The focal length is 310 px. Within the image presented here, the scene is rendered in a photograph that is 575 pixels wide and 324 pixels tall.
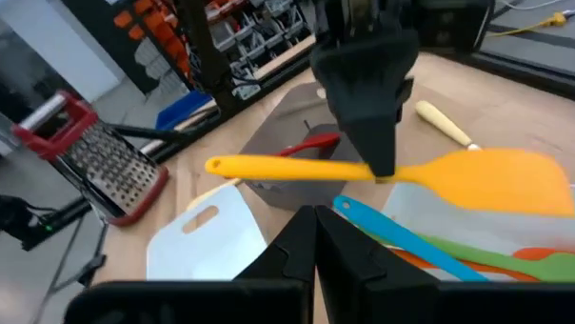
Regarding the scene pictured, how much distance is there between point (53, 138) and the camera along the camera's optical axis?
1.749 ft

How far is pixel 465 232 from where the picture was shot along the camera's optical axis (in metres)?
0.284

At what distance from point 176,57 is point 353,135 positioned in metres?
2.869

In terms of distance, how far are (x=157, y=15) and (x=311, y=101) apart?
2.506 metres

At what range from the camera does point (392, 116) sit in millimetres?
176

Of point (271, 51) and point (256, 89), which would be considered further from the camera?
point (271, 51)

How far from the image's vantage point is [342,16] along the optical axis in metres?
0.181

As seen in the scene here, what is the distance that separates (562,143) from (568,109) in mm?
53

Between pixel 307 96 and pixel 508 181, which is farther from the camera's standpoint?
pixel 307 96

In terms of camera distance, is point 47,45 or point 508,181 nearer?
point 508,181

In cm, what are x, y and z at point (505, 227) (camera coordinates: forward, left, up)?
(25.5, -17.9, -5.4)

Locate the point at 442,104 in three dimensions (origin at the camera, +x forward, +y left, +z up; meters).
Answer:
(0.439, -0.218, 0.081)

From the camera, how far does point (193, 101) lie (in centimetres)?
268.4

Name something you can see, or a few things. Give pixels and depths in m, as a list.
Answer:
- yellow spatula (496,182): 0.156 m

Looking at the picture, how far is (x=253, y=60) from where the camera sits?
2436mm

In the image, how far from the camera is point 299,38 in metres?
2.490

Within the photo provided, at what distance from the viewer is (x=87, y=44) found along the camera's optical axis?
4.438 metres

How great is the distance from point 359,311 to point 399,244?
182mm
